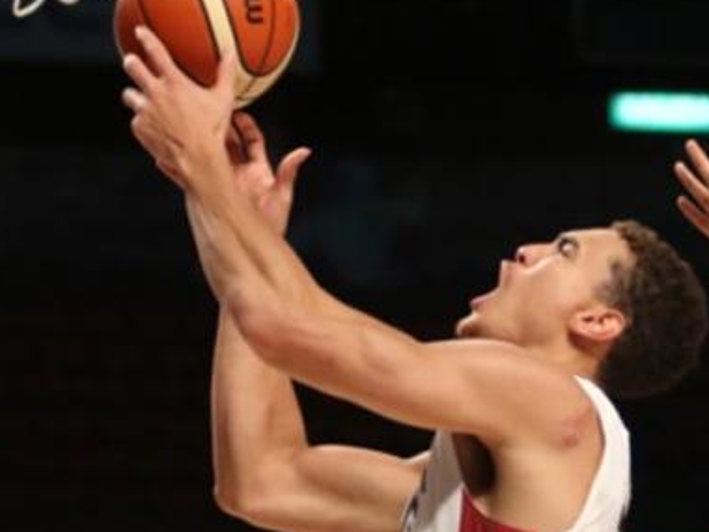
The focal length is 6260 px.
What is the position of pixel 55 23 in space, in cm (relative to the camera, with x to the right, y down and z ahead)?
(-128, -104, 2677)

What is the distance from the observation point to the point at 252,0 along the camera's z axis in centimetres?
920

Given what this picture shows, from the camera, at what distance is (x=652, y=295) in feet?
29.5

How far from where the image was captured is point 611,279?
29.5 ft

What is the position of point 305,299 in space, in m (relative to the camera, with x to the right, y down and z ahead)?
(-0.07, 0.04, 8.33)

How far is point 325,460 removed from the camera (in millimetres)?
9460

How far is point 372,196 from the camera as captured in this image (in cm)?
3432

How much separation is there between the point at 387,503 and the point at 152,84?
3.69ft

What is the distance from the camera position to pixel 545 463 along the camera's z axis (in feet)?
27.9

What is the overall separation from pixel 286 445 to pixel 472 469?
0.89 m

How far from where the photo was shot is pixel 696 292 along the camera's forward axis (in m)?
9.09

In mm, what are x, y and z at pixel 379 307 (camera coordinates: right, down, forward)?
(125, 204, 31111)

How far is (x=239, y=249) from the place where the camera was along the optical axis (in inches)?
330

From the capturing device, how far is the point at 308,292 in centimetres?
835

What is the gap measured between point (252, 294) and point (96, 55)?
18774 millimetres
